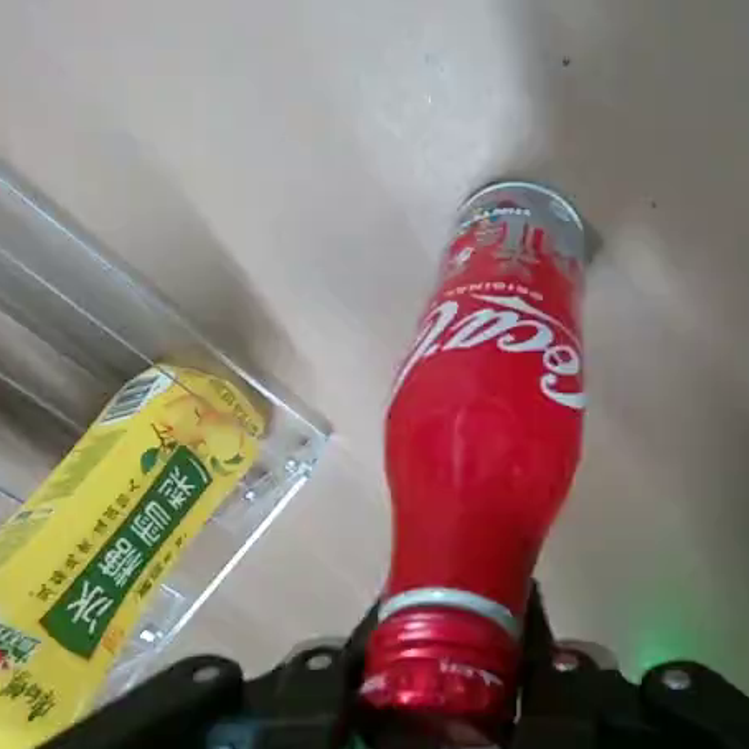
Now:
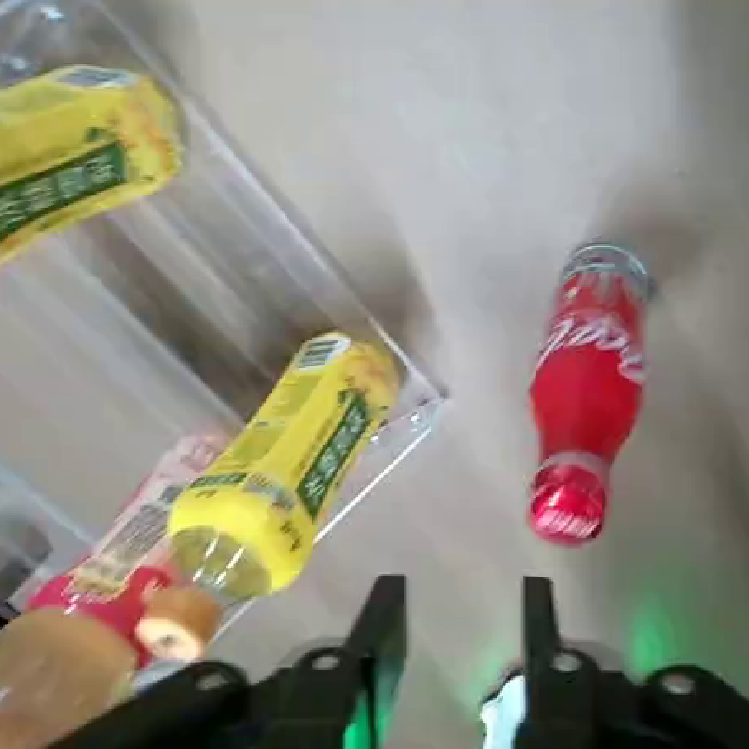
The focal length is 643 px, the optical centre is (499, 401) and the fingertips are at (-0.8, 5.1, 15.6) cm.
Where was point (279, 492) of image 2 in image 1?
out of view
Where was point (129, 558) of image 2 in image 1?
out of view
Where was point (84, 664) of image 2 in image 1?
out of view
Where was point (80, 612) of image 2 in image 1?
out of view
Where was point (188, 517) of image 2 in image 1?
out of view
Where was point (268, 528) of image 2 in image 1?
out of view
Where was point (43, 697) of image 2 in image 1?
out of view
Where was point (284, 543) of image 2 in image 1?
[14, 710]
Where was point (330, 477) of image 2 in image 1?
[127, 581]
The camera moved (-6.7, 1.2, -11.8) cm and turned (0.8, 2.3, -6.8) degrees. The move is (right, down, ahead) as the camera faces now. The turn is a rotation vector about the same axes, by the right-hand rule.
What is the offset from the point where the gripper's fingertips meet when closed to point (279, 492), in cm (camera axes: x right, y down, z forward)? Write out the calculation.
In image 1: out of view, so can't triangulate
Depth by eye ≈ 31.1 cm
Right of the camera = (x − centre x) × depth / focal length = (279 − 499) × 31.1 / 643 = -10.6 cm
Down from the camera = (y − centre y) × depth / focal length = (492 − 401) × 31.1 / 643 = 4.4 cm
Offset = (right, down, depth) − fingertips = (-10.6, 4.4, 31.1) − (-0.8, 5.1, 15.6) = (-9.8, -0.7, 15.5) cm
Is that point where the fingertips would close? no
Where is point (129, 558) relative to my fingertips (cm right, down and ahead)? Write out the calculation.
In image 1: out of view, so can't triangulate
Depth by eye ≈ 32.4 cm
Right of the camera ≈ -18.9 cm
Down from the camera ≈ 8.0 cm
Offset = (right, down, depth) − fingertips = (-18.9, 8.0, 32.4) − (-0.8, 5.1, 15.6) = (-18.1, 2.9, 16.8) cm
Is that point where the fingertips would close? no
